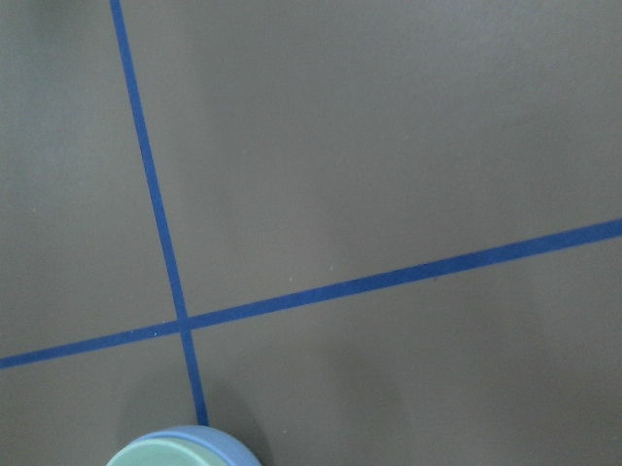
viewer distance to pixel x=285, y=177 = 13.1 inches
pixel x=178, y=249 depth value = 14.3 inches
distance camera to pixel x=470, y=240 = 11.5 inches
